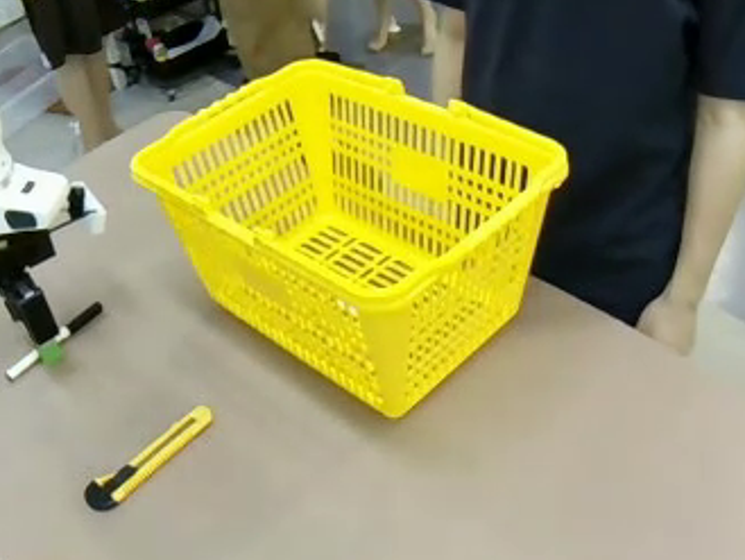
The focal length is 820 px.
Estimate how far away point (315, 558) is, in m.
0.66
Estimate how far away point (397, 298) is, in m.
0.59
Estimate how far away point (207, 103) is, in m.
3.13
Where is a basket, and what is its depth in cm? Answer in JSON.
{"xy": [352, 214], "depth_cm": 93.6}
